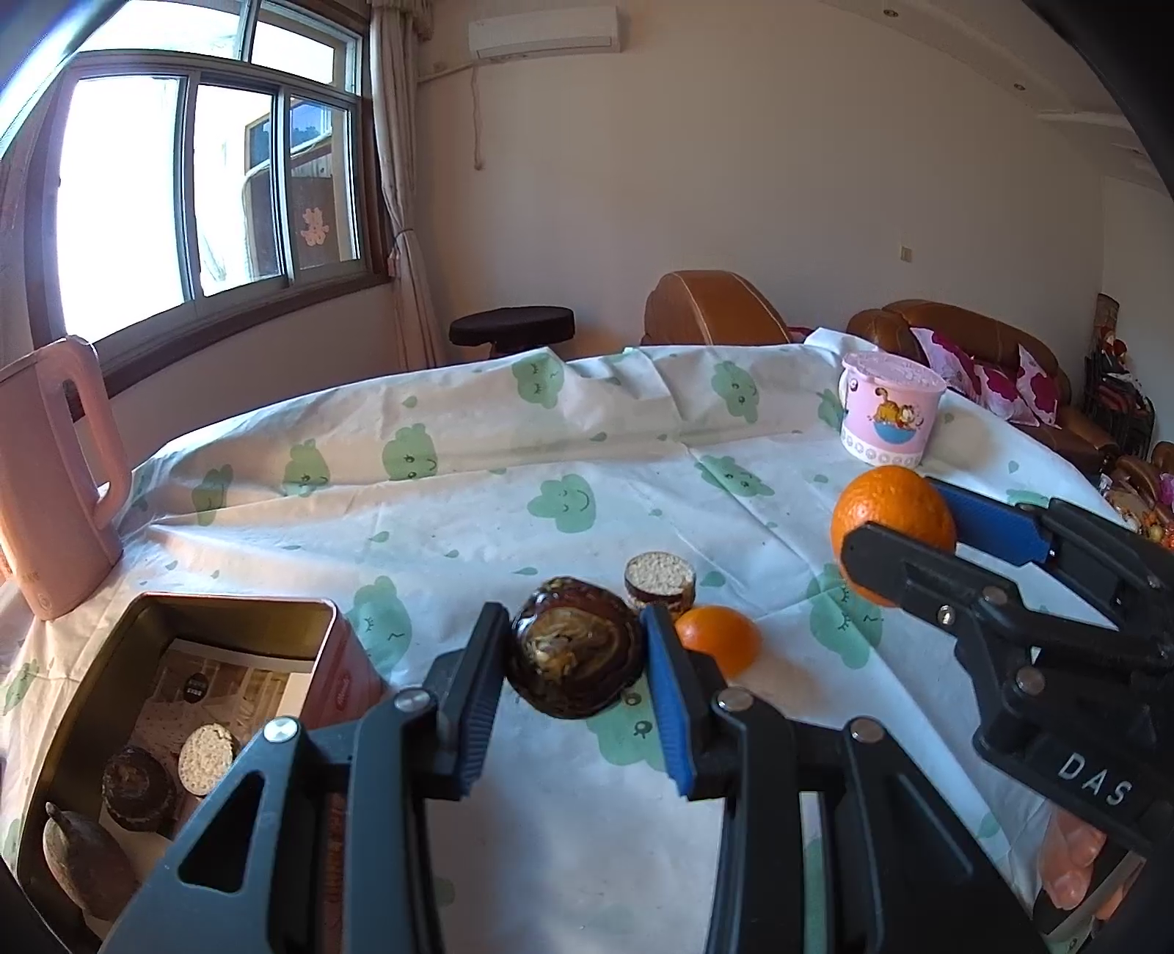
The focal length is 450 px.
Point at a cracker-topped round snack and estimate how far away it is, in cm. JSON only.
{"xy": [661, 580], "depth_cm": 19.0}
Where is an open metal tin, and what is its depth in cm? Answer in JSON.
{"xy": [221, 610], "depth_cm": 16.0}
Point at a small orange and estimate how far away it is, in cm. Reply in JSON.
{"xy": [723, 639], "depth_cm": 16.3}
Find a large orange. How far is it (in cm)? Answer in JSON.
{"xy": [881, 507], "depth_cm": 10.6}
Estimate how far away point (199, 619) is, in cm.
16.5
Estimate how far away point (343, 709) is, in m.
0.136
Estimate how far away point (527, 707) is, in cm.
16.7
